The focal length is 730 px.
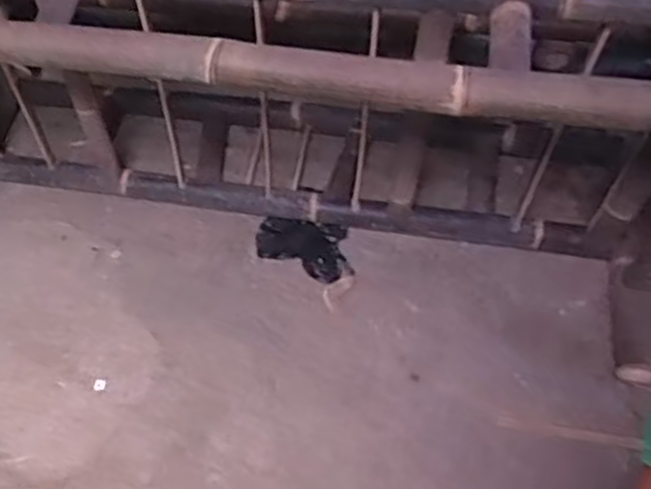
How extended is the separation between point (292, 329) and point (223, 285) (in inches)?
8.20

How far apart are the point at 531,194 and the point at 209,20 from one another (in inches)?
34.78

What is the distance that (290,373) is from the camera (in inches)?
64.60

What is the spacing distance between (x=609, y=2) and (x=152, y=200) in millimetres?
1128

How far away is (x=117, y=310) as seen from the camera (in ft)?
5.589

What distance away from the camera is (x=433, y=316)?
1737 mm

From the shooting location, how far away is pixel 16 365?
5.246ft

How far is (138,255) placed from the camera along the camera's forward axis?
5.873 feet

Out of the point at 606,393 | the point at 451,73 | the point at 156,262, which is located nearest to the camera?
the point at 451,73

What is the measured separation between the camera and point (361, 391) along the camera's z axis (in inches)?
64.27

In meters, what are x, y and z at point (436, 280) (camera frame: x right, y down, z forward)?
(0.249, 0.085, 1.780)

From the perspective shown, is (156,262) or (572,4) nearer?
(572,4)

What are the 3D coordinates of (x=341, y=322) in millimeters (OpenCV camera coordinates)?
(31, 180, 1713)

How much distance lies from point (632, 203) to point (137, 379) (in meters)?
1.115

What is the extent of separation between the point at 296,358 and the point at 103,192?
67.6 centimetres

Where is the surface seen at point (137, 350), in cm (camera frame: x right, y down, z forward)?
(-44.0, 24.8, 165.4)

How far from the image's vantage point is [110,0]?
173.4cm

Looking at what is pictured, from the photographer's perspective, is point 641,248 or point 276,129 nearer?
point 641,248

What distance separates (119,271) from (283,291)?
41.3 centimetres

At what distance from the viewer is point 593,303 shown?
68.00 inches

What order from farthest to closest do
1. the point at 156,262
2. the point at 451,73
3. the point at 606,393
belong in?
the point at 156,262 > the point at 606,393 > the point at 451,73

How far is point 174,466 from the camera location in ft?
4.930
